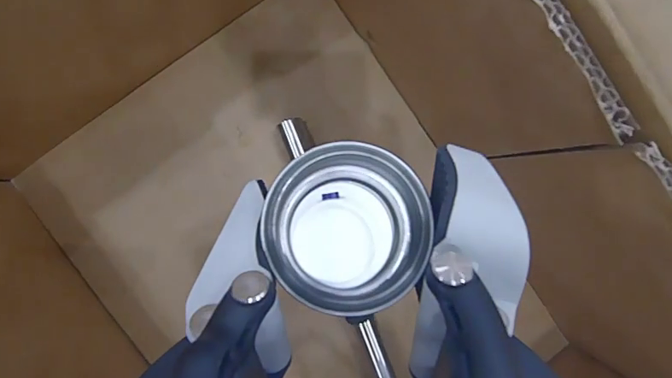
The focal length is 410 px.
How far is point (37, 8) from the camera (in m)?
0.13
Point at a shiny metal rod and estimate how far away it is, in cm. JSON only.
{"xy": [295, 132], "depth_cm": 23.6}
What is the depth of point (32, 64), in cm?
15.7
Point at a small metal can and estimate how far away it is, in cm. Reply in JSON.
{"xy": [347, 220], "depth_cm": 9.7}
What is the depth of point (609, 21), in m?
0.10
